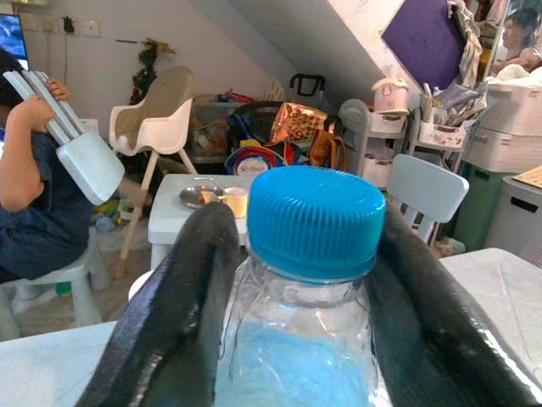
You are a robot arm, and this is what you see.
- Give the depth of the surface at (65, 348) relative to the camera.
- Approximately 0.285 m.
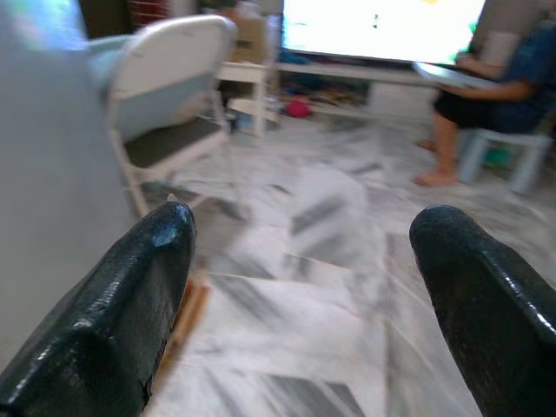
- Give the depth of the surface at (208, 74) relative to the camera.
- Approximately 1.076 m.
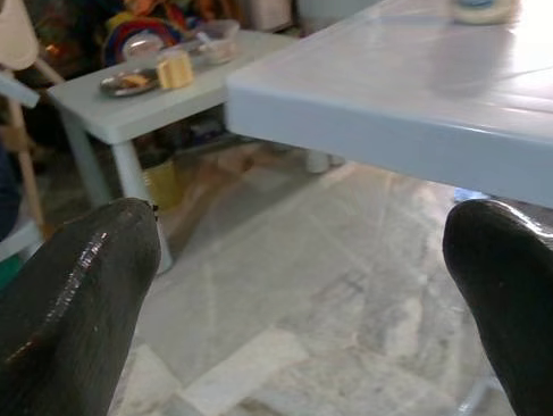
- Give the depth of the surface at (267, 61) relative to the camera.
- Approximately 0.428 m.
